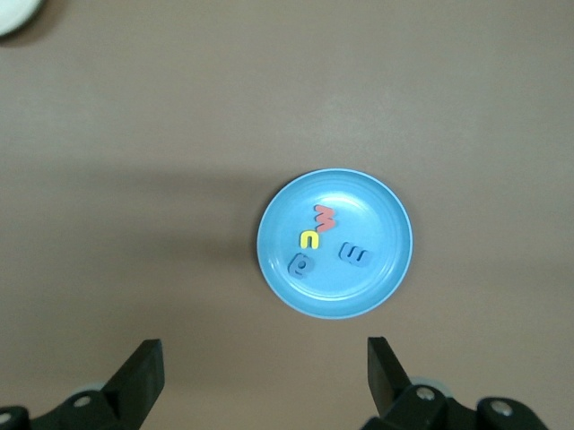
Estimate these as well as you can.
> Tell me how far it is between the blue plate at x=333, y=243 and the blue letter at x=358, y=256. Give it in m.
0.038 m
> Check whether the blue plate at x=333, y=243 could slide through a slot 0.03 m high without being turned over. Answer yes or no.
yes
